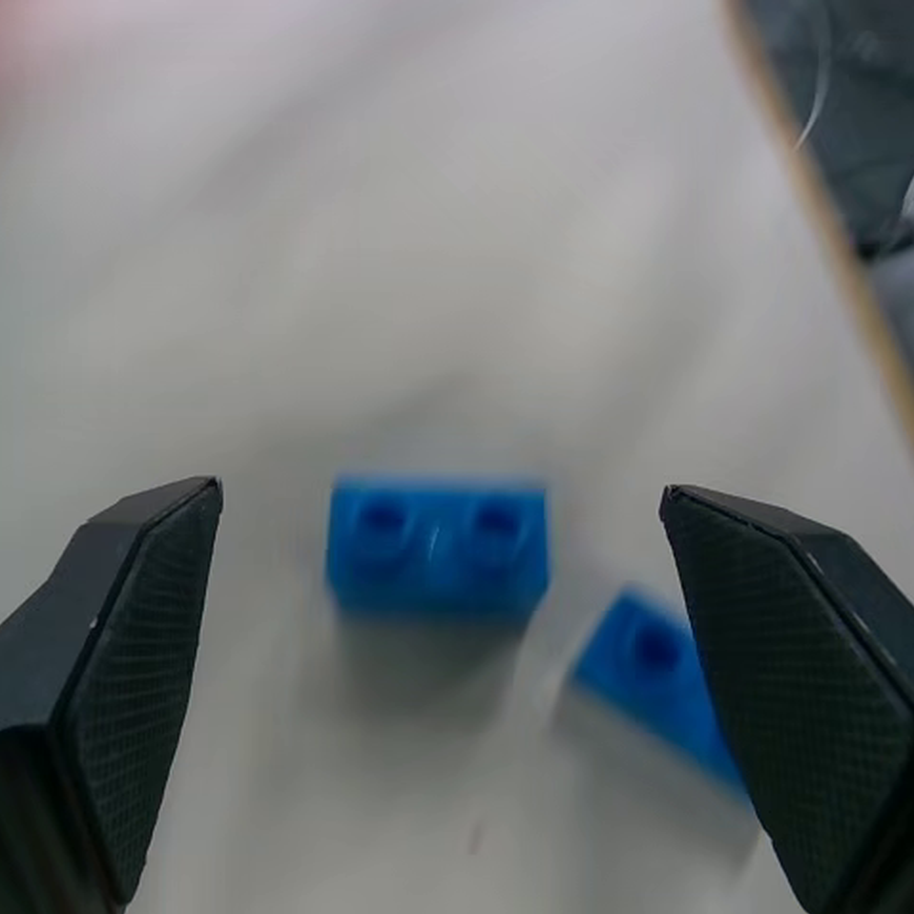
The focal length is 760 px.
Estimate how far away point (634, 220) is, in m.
0.159
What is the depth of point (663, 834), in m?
0.108
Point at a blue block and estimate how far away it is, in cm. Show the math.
Position in the image: (449, 552)
Endpoints: (329, 546), (548, 555)
Span in pixels = √((548 − 329)² + (555 − 546)²) = 219 px
Real span ≈ 3.4 cm
Distance from the camera = focal length × real span ÷ span in pixels = 760 × 3.4 ÷ 219 = 11.8 cm
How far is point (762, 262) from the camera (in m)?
0.153
